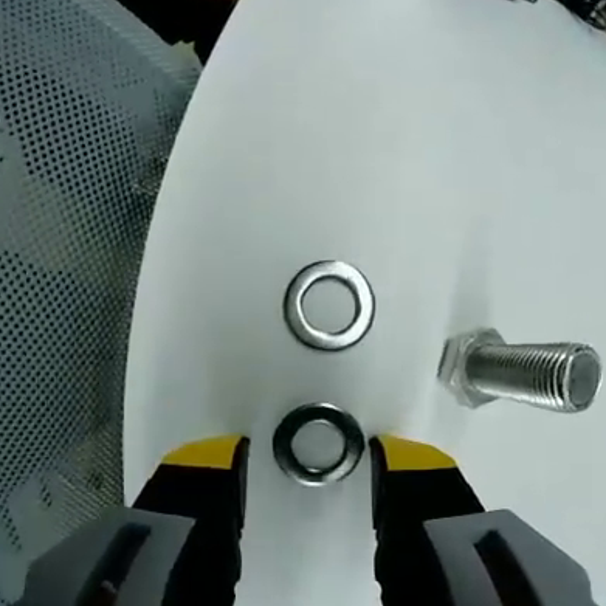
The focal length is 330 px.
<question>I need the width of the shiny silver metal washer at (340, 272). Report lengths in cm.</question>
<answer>The estimated width of the shiny silver metal washer at (340, 272) is 3.7 centimeters.</answer>
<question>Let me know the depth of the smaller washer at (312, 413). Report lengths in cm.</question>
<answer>Measured from the camera, the smaller washer at (312, 413) is 12.6 centimeters away.</answer>
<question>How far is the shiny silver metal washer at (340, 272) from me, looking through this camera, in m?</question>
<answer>The shiny silver metal washer at (340, 272) lies at roughly 0.135 meters from the camera.</answer>
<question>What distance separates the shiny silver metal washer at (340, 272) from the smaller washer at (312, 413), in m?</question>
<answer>The Euclidean distance from the shiny silver metal washer at (340, 272) to the smaller washer at (312, 413) measures 0.059 meters.</answer>
